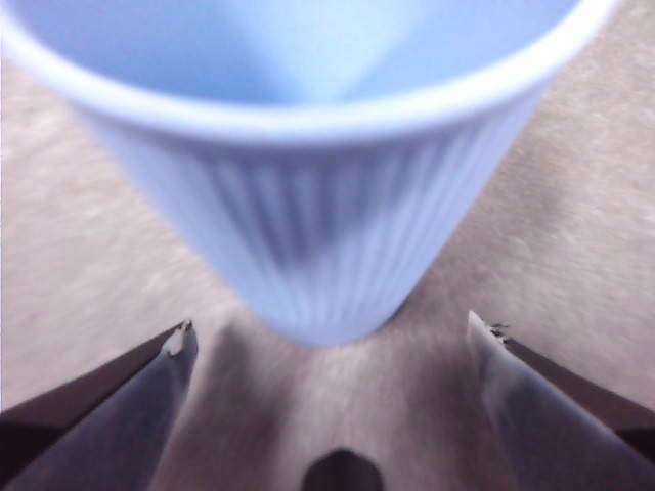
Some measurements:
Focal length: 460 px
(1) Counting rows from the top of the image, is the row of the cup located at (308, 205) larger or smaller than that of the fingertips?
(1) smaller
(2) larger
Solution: (1) smaller
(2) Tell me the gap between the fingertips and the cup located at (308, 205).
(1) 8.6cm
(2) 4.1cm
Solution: (1) 8.6cm
